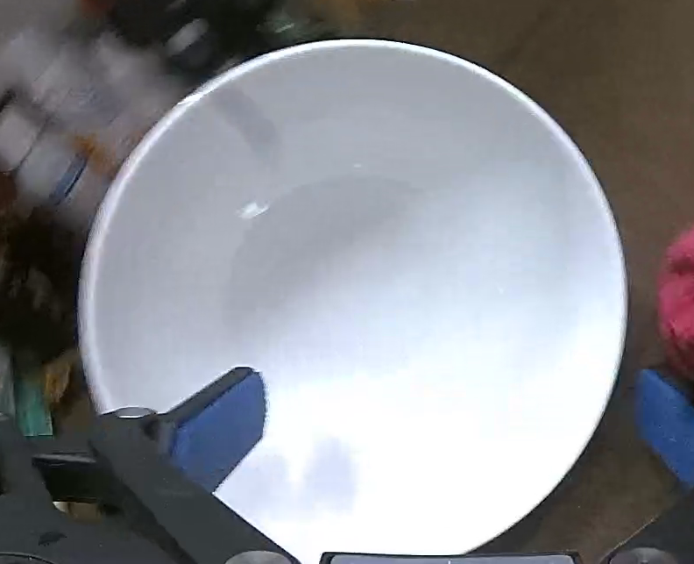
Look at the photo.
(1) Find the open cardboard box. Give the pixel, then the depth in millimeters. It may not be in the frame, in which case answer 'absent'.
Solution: absent
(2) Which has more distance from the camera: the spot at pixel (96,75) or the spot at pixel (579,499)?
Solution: spot at pixel (96,75)
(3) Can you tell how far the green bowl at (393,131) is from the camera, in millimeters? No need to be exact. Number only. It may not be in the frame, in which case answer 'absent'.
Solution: absent
